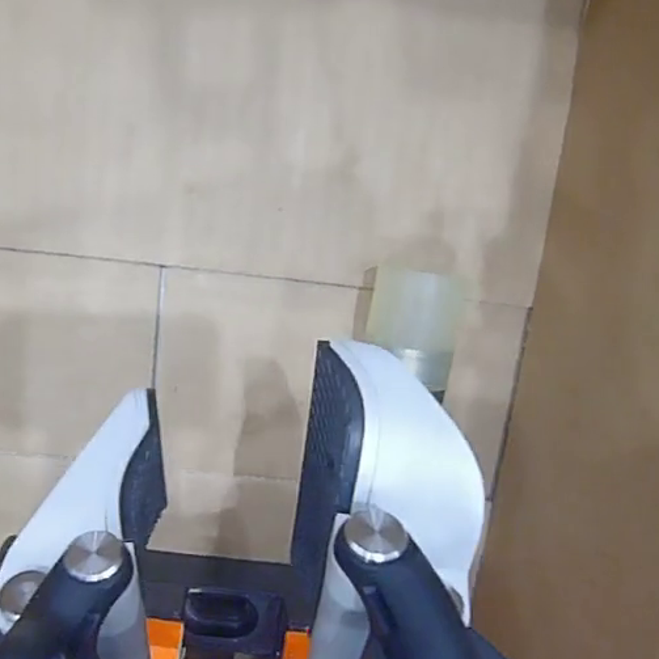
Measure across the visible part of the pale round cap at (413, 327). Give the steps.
True size ≈ 2.8 cm
Edges: (367, 317), (456, 338)
Size in pixels = √((456 - 367)² + (338 - 317)²) = 91 px
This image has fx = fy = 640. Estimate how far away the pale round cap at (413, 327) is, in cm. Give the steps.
Distance = focal length × true size / size in pixels = 640 × 2.8 / 91 = 19.7 cm
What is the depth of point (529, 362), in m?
0.20
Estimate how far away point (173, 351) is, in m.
0.19
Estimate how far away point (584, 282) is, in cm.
17.2
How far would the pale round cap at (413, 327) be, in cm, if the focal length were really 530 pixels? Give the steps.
Distance = focal length × true size / size in pixels = 530 × 2.8 / 91 = 16.3 cm
